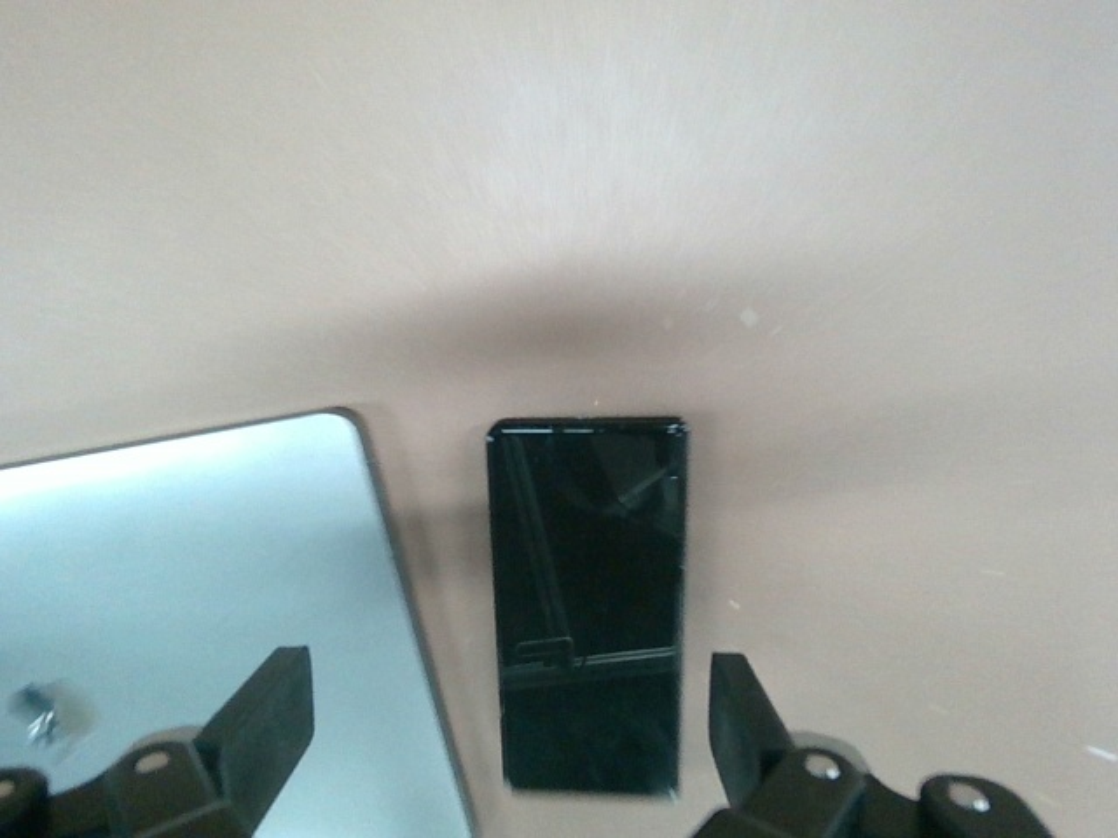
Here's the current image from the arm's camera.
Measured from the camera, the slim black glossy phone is 0.249 m away.
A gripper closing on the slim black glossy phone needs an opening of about 0.069 m.
